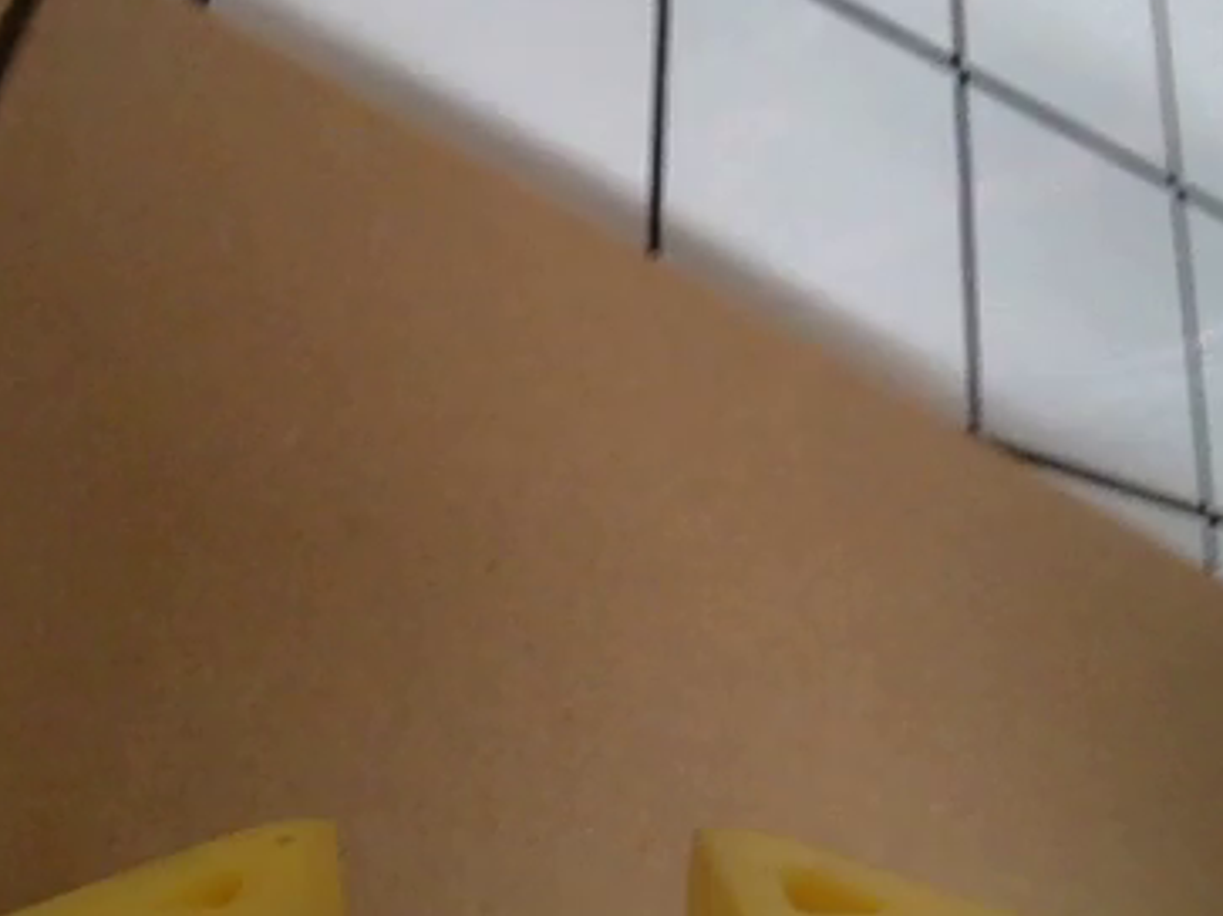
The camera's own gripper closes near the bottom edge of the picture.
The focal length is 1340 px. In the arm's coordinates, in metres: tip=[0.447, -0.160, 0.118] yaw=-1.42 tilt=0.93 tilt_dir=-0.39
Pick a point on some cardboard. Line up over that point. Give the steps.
Cardboard: pixel (301, 473)
Going straight down, the gripper lands at: (141, 857)
Offset right in the picture ≈ 0.020 m
Offset up in the picture ≈ 0.049 m
Picture right, in the arm's axes = (cos(yaw), sin(yaw)) = (cos(-1.42), sin(-1.42)) = (0.150, -0.989)
Picture up, in the arm's axes = (-sin(yaw), cos(yaw)) = (0.989, 0.150)
Move = offset right * picture right + offset up * picture up = 0.020 * (0.150, -0.989) + 0.049 * (0.989, 0.150) = (0.051, -0.012) m
Target = tip + move = (0.447, -0.160) + (0.051, -0.012) = (0.498, -0.172) m
Distance to move = sqrt(0.051^2 + (-0.012)^2) = 0.052 m
Lined up before the move (within 0.02 m)? 0.052 >= 0.02, so no
